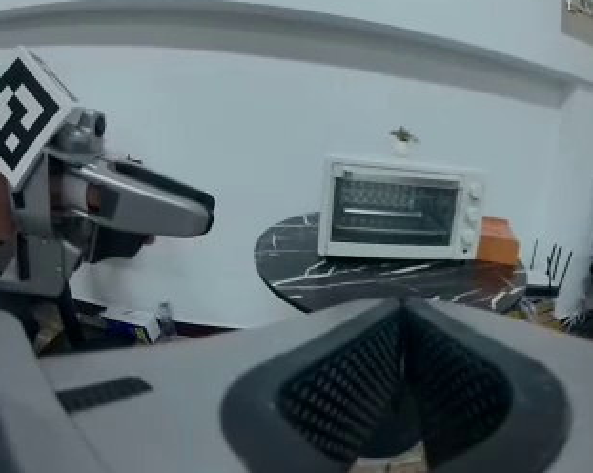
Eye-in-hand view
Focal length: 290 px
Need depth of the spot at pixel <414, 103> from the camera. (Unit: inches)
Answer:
That's 40.9 inches.
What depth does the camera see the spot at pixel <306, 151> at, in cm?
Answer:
Depth: 116.4 centimeters.
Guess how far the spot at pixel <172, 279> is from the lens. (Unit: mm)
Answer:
1445 millimeters from the camera.
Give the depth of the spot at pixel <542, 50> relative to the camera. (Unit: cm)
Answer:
About 73.5 centimeters.
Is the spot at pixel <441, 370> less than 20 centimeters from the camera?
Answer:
Yes
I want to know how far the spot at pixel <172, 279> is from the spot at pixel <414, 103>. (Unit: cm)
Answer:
135.7 centimeters
